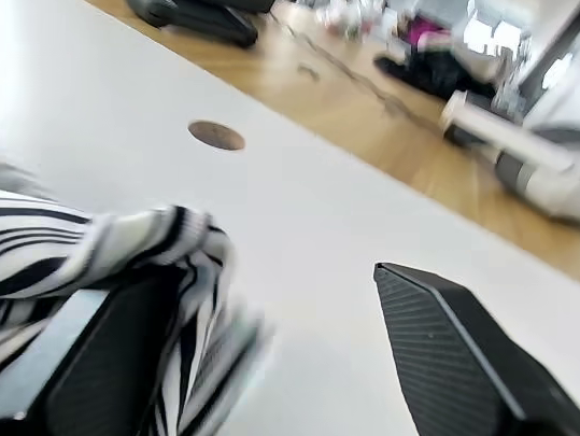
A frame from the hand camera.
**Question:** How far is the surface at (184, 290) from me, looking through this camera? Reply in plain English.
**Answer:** The depth is 8.8 centimeters.

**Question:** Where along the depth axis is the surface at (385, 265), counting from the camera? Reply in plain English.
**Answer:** It's about 9.4 centimeters away.

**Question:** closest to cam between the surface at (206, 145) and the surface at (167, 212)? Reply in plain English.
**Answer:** The surface at (167, 212), it seems.

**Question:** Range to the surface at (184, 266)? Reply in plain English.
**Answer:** The depth is 8.5 centimeters.

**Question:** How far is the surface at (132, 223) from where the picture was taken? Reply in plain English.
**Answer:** The surface at (132, 223) sits about 7.4 centimeters away.

